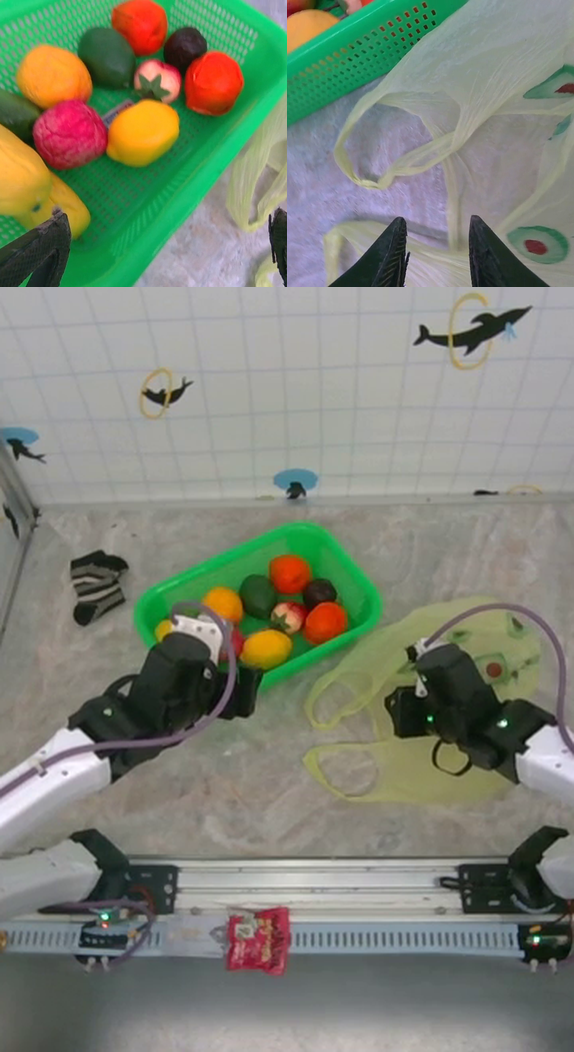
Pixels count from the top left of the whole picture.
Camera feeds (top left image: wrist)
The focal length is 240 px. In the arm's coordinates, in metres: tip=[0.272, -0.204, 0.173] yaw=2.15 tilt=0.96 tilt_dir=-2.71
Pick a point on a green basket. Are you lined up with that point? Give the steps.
Green basket: at (233, 134)
Spot straight below the gripper: (150, 240)
Gap right in the image ≈ 0.070 m
Gap up in the image ≈ 0.085 m
Image right, in the arm's axes = (cos(yaw), sin(yaw)) = (cos(2.15), sin(2.15)) = (-0.547, 0.837)
Image up, in the arm's axes = (-sin(yaw), cos(yaw)) = (-0.837, -0.547)
Move = gap right × image right + gap up × image up = 0.070 × (-0.547, 0.837) + 0.085 × (-0.837, -0.547) = (-0.109, 0.012) m
New position = tip + move = (0.272, -0.204) + (-0.109, 0.012) = (0.163, -0.192) m
Length of the move = √((-0.109)² + 0.012²) = 0.110 m
Lined up (within 0.02 m)? 0.110 ≥ 0.02, so no
